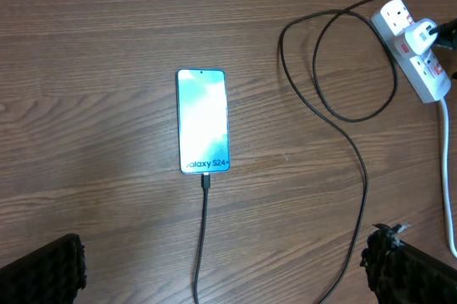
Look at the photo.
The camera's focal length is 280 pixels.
- Does aligning the hand with the phone at 204,139 involve moving right?
= no
- How far forward, along the gripper's axis, is the phone at 204,139 from the tips of the jaws in centimetres?
= 31.4
